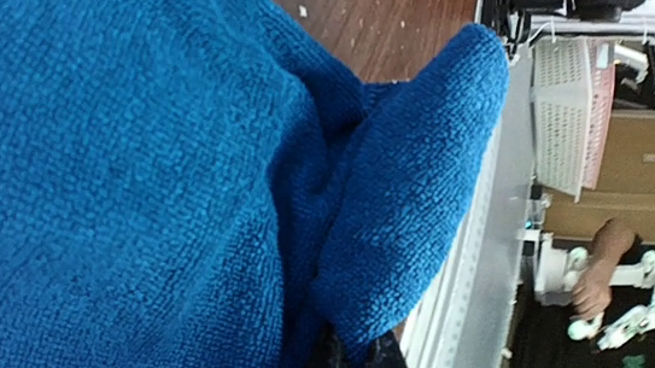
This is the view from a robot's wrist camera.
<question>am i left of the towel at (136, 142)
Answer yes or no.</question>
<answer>no</answer>
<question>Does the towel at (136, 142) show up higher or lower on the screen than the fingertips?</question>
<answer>higher</answer>
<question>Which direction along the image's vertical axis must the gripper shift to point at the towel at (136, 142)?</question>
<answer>up</answer>
